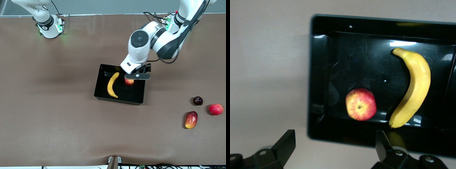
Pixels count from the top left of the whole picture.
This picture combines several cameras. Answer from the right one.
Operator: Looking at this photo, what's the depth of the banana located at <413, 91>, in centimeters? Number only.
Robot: 30
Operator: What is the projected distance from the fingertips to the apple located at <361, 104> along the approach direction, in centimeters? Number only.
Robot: 13
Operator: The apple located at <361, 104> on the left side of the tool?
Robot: No.
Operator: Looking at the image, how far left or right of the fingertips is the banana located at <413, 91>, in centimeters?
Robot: right by 16
